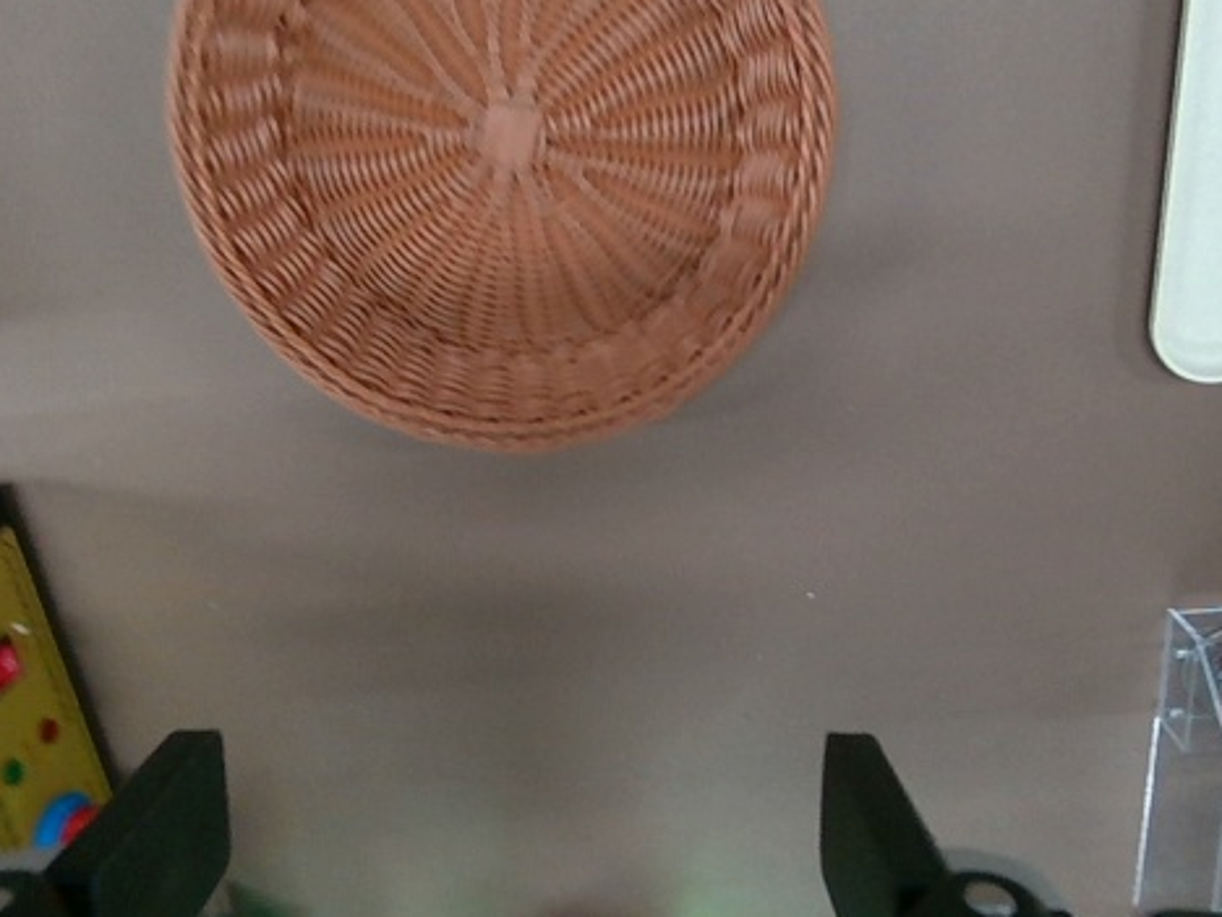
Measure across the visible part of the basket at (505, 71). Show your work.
True span ~ 29.0 cm
Edge pixels: (171, 116), (834, 116)
Span in the image = 834 - 171 = 663 px
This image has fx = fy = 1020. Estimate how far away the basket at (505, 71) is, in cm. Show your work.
Distance = focal length * true span / span in the image = 1020 * 29.0 / 663 = 44.6 cm
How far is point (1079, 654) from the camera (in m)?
0.587
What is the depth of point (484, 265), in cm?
50.8
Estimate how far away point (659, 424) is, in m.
0.547
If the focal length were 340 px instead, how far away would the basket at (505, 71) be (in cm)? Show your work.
Distance = focal length * true span / span in the image = 340 * 29.0 / 663 = 14.9 cm
